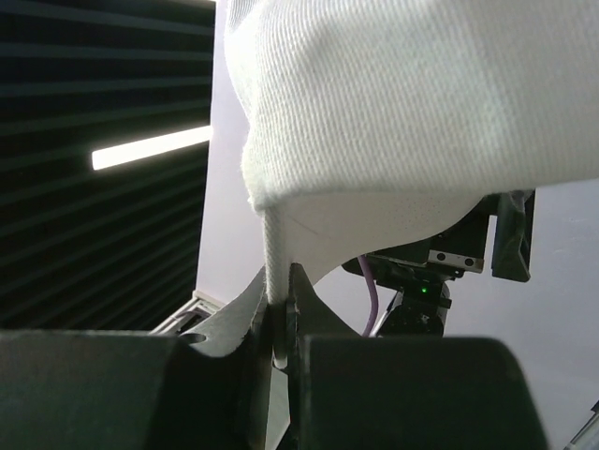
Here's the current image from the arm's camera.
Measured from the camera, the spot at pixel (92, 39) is 1.673 meters away.
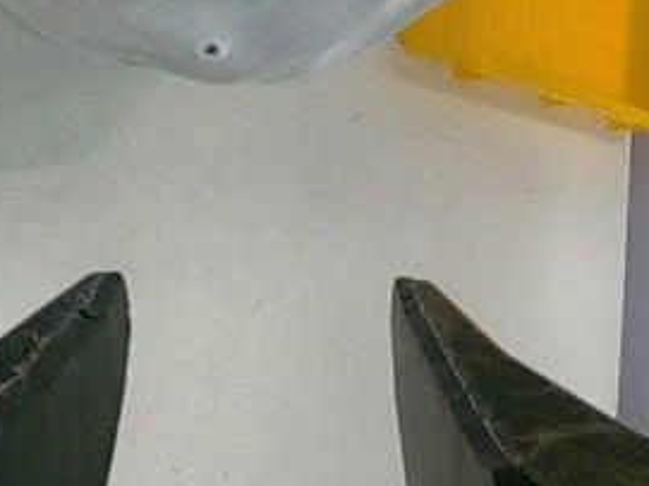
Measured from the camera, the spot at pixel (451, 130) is 0.641 meters away.
